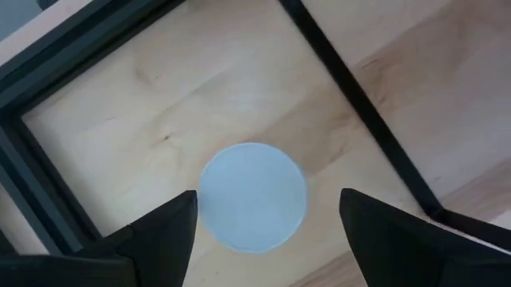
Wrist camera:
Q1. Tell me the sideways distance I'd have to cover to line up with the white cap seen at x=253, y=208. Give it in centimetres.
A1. 0.6 cm left

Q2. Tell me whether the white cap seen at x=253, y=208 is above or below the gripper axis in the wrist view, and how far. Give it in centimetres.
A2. 0.2 cm down

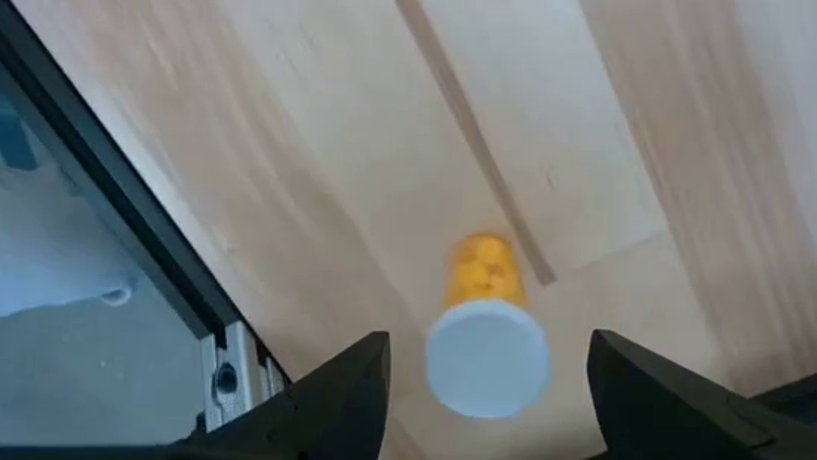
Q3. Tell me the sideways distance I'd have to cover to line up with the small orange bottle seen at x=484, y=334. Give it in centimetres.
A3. 0.3 cm left

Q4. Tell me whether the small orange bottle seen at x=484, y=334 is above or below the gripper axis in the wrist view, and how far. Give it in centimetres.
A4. 1.0 cm up

